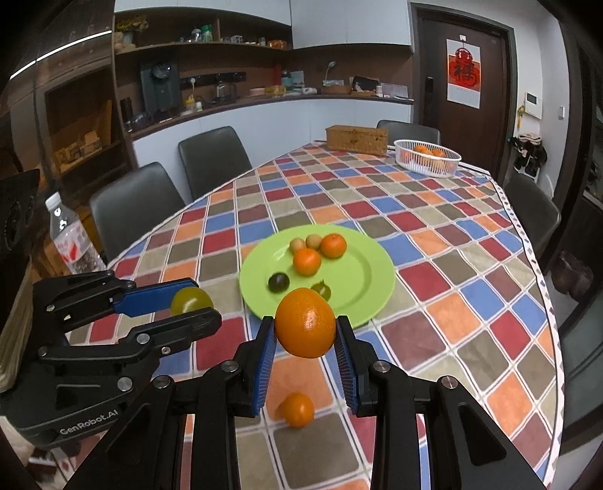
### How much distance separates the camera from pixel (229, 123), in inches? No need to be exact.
45 in.

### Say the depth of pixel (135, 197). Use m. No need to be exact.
0.72 m.

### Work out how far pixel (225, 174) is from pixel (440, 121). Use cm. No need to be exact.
201 cm.

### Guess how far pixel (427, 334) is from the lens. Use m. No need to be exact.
0.25 m.

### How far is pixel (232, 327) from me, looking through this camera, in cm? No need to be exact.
28 cm.

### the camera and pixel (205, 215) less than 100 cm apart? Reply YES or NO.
YES.

